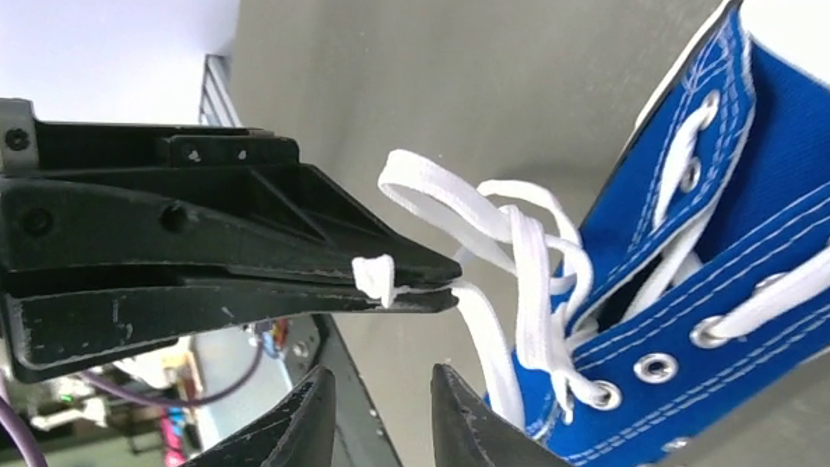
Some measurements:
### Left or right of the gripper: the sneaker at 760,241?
right

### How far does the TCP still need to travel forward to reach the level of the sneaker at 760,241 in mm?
7

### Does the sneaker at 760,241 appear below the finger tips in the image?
no

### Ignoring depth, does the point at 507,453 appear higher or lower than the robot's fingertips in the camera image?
lower

